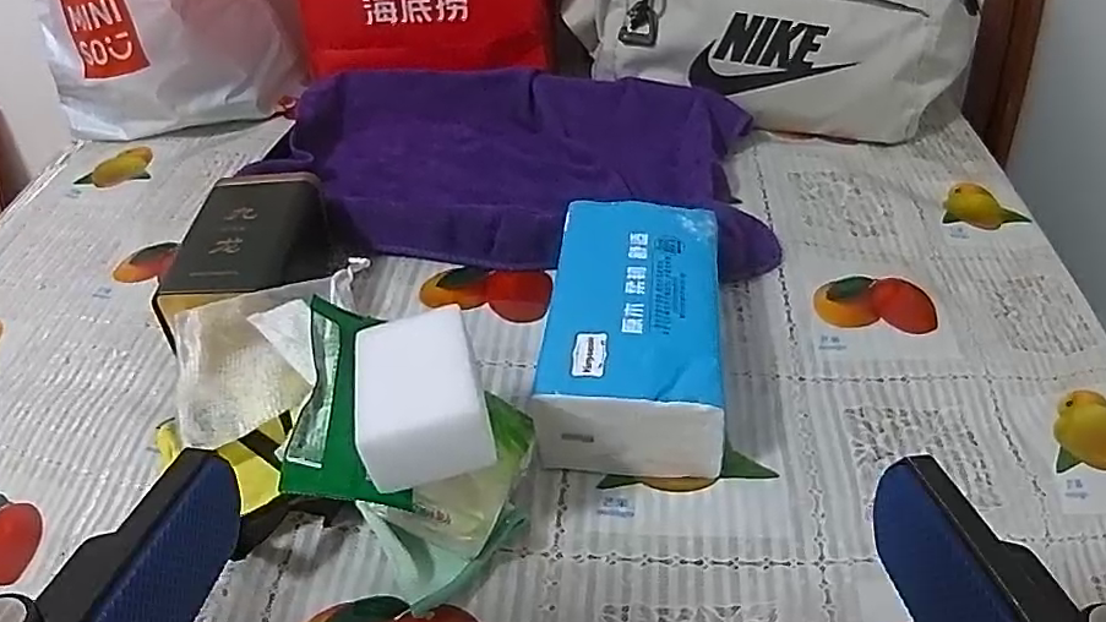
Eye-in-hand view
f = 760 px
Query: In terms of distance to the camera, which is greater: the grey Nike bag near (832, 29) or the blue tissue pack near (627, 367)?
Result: the grey Nike bag
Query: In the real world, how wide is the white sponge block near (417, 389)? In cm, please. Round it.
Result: 5 cm
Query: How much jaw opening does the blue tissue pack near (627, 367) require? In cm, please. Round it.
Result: 8 cm
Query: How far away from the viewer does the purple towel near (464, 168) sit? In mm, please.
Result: 583 mm
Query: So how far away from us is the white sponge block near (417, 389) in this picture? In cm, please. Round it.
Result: 29 cm
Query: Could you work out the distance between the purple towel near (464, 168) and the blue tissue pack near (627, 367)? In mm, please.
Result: 290 mm
